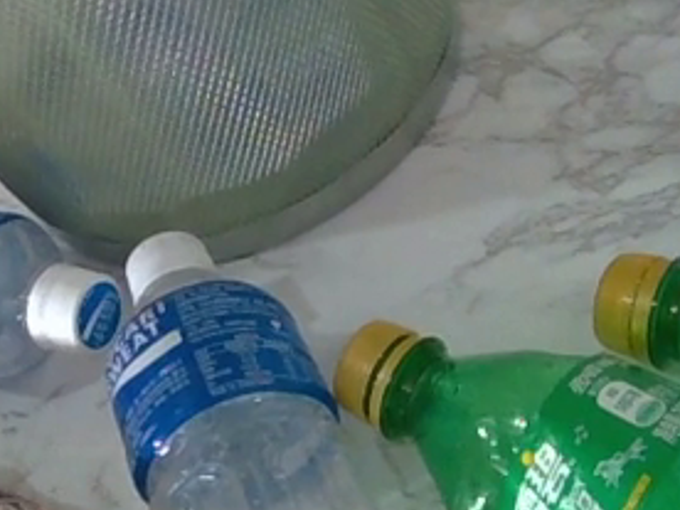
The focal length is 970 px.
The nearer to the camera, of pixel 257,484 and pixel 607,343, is pixel 257,484.
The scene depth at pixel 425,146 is 38.3 cm.
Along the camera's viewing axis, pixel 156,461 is 26.6 cm out.
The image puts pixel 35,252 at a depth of 34.5 cm.
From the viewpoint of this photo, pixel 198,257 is 33.0 cm away.
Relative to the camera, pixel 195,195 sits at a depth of 34.6 cm.
